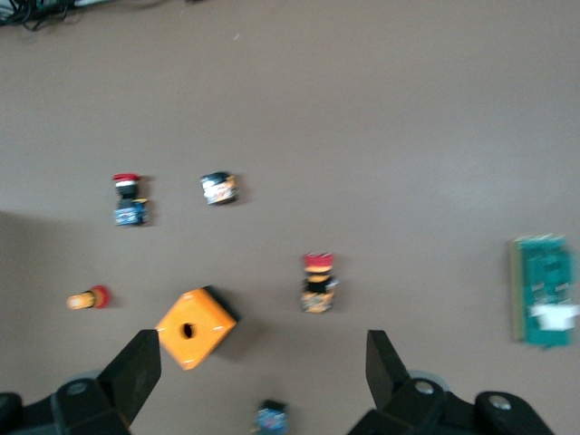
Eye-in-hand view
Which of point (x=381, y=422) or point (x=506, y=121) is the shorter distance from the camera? point (x=381, y=422)
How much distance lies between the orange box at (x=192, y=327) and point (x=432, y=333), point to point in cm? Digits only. 31.3
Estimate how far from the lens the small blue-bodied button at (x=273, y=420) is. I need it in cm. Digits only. 46.3
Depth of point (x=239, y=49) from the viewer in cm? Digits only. 51.6
